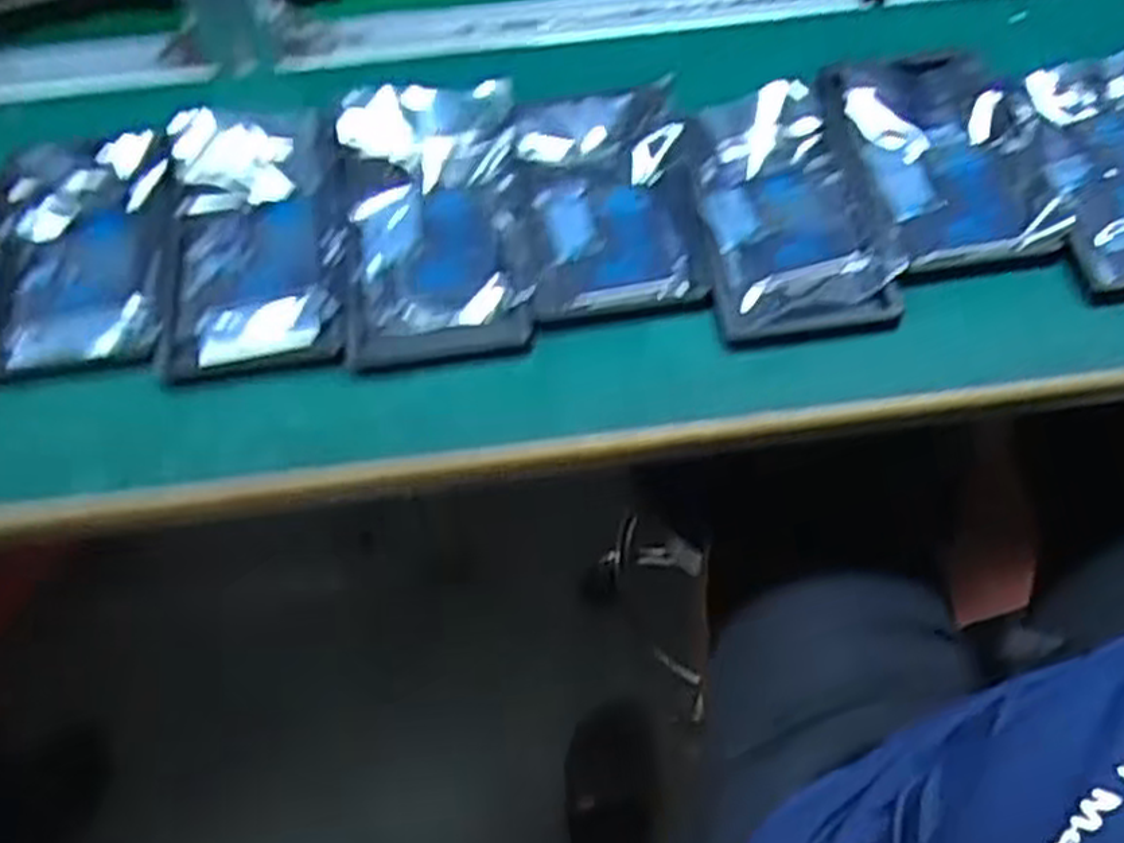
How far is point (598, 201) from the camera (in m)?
0.555
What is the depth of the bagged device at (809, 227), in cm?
56.1
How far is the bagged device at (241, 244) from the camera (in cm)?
55.4
